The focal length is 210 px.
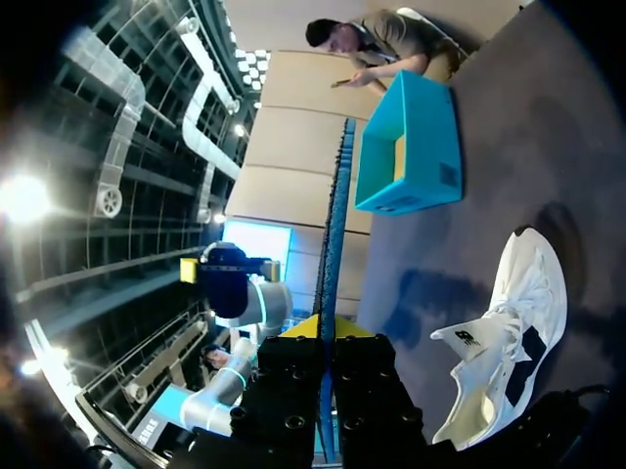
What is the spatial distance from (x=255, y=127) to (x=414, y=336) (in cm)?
250.6

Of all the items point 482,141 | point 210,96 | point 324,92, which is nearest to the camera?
point 482,141

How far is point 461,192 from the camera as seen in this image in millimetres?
340

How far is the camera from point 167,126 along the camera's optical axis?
3.058m

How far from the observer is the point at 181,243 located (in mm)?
5089

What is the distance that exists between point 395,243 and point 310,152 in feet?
6.065

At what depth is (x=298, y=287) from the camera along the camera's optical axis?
2085 millimetres

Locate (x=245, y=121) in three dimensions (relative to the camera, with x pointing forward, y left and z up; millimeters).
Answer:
(5533, 2674, 3883)

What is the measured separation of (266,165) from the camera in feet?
6.936

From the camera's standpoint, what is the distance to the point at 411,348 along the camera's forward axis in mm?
436

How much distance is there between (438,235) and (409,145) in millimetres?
215

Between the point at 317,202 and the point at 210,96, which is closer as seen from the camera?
the point at 317,202

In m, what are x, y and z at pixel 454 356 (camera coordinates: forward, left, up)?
(0.285, -0.237, -0.215)

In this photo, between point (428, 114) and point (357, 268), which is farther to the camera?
point (357, 268)

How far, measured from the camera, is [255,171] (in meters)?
2.074

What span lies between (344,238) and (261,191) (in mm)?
982

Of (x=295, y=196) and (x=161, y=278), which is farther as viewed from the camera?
(x=161, y=278)

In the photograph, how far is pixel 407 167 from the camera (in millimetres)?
324

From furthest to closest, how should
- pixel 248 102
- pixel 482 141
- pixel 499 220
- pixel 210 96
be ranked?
pixel 248 102 > pixel 210 96 > pixel 482 141 > pixel 499 220

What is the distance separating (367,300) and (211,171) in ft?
19.843

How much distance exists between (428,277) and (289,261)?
64.66 inches

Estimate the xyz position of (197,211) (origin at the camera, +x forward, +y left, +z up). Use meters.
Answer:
(5.203, 3.852, 0.860)

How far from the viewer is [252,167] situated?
208.9 cm
